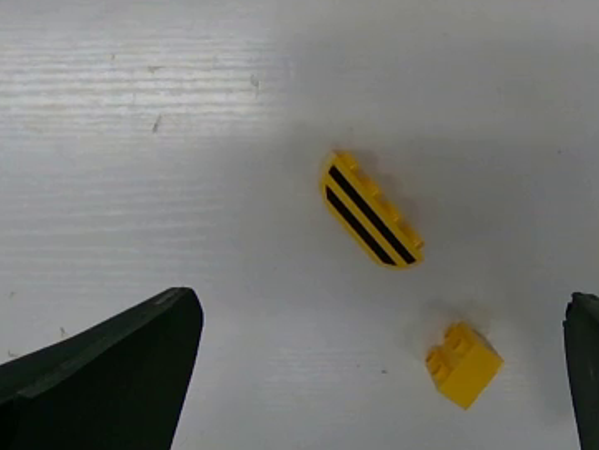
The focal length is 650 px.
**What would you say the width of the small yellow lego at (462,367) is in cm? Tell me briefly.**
Something like 3.3 centimetres.

